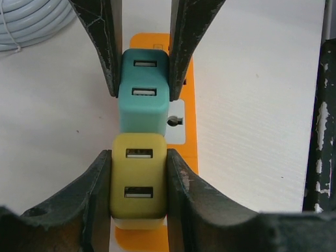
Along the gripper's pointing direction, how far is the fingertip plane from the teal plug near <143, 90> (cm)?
2 centimeters
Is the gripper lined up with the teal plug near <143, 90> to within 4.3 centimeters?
yep
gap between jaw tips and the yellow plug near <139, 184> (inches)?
1 inch
